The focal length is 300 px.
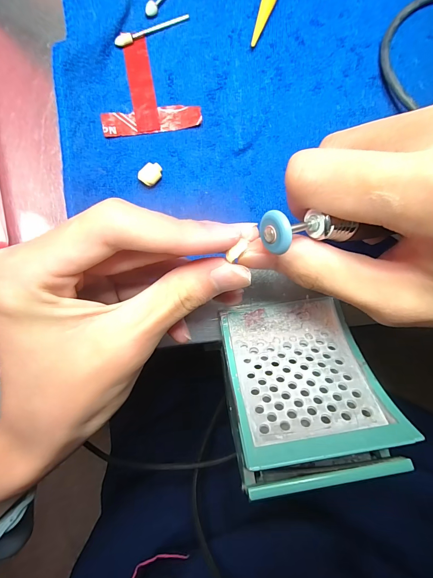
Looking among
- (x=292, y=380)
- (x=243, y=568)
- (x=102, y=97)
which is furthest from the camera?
(x=243, y=568)

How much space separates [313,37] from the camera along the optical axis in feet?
0.611

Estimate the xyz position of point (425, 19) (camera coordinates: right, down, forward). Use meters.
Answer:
(0.131, -0.169, 0.189)

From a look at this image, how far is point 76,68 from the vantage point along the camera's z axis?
17.2 cm

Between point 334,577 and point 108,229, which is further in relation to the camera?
point 334,577

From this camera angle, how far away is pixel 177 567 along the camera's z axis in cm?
21.4

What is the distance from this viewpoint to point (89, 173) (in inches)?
7.14

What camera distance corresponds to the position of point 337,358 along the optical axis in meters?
0.168

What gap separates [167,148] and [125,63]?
5.5cm

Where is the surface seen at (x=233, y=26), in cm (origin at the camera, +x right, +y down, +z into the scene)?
(1.1, -15.9, 18.3)

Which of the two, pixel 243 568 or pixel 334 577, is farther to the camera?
pixel 243 568

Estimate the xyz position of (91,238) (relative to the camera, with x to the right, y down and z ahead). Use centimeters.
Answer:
(-4.3, -1.7, 10.3)

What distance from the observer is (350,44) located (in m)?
0.187

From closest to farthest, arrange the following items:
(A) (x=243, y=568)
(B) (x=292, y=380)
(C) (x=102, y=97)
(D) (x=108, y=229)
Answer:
(D) (x=108, y=229)
(B) (x=292, y=380)
(C) (x=102, y=97)
(A) (x=243, y=568)

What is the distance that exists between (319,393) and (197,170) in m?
0.144

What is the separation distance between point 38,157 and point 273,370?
185mm

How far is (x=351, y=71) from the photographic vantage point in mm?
188

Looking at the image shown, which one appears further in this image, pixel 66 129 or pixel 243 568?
pixel 243 568

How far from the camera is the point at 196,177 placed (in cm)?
18.5

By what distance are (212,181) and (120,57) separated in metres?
0.090

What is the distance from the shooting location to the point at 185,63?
182 millimetres

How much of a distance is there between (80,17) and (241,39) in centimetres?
9.6

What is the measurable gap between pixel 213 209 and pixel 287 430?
12.9 cm
